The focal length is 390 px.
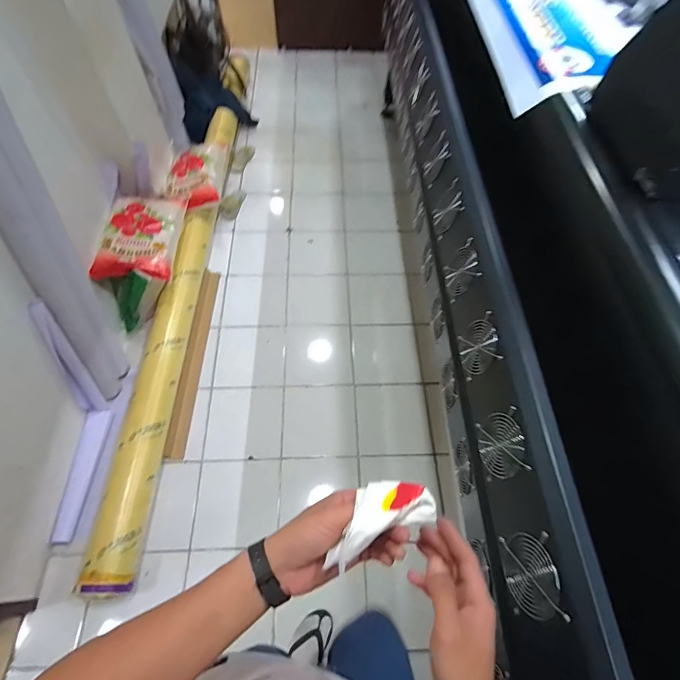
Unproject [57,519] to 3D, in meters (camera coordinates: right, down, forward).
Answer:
(-0.982, 0.624, 1.342)

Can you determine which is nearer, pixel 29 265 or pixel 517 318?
pixel 517 318

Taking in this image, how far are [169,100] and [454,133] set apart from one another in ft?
6.234

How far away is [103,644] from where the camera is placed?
337 millimetres

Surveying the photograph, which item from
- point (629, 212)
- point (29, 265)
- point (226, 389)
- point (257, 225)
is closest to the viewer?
point (629, 212)

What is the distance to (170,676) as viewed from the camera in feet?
1.090

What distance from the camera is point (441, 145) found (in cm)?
112.0

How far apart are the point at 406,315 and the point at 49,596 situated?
67.79 inches

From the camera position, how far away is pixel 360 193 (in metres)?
2.254

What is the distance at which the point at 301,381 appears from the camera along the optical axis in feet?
5.548

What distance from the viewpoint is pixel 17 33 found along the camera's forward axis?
118.9 cm

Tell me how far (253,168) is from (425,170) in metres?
1.627

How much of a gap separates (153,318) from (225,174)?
3.646 feet

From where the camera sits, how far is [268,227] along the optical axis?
217.3 centimetres

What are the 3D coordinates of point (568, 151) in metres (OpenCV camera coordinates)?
(0.514, -0.422, 0.866)

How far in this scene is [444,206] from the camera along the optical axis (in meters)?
1.046

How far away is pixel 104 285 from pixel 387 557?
5.775 feet

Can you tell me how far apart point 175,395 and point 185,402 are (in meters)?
0.051

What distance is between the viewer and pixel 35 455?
125.1 cm

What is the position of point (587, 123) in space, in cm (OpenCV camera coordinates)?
(53.8, -47.0, 83.7)

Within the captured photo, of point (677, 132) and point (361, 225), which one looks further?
point (361, 225)

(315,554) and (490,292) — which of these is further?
(490,292)

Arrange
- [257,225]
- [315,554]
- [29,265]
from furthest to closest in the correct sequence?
[257,225]
[29,265]
[315,554]
